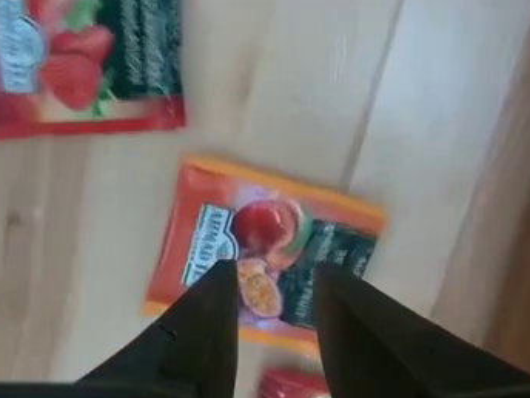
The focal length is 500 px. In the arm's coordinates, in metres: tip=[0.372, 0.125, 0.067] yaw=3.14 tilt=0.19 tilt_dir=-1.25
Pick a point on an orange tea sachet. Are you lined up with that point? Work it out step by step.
Orange tea sachet: at (267, 256)
Spot straight below the gripper: (271, 206)
Error right in the picture ≈ -0.001 m
Error up in the picture ≈ -0.019 m
Picture right, in the arm's axes = (cos(yaw), sin(yaw)) = (cos(3.14), sin(3.14)) = (-1.000, 0.002)
Picture up, in the arm's axes = (-sin(yaw), cos(yaw)) = (-0.002, -1.000)
Move = error right * picture right + error up * picture up = -0.001 * (-1.000, 0.002) + (-0.019) * (-0.002, -1.000) = (0.001, 0.019) m
New position = tip + move = (0.372, 0.125) + (0.001, 0.019) = (0.373, 0.144) m
Distance to move = sqrt(0.001^2 + 0.019^2) = 0.019 m
Lined up (within 0.02 m)? 0.019 < 0.02, so yes
